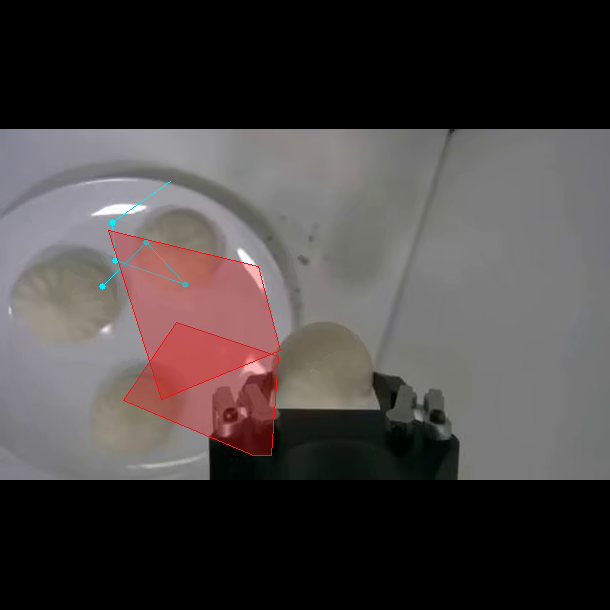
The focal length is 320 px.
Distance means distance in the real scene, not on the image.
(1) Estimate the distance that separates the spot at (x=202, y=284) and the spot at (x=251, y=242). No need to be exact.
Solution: Approximately 7cm.
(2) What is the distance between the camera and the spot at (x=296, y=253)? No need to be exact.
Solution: Approximately 40cm.
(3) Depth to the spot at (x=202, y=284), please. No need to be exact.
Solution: Its depth is about 35cm.
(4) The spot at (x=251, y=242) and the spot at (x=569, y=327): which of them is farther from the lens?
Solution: That's the spot at (x=251, y=242).
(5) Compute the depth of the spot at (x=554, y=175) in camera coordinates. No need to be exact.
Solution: Estimated at 31cm.
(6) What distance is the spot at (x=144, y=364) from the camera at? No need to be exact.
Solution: That's 34cm.
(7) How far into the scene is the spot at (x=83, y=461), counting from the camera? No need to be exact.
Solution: Maybe 33cm.
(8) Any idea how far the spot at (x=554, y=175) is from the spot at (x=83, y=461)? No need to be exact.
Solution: Around 56cm, point to point.
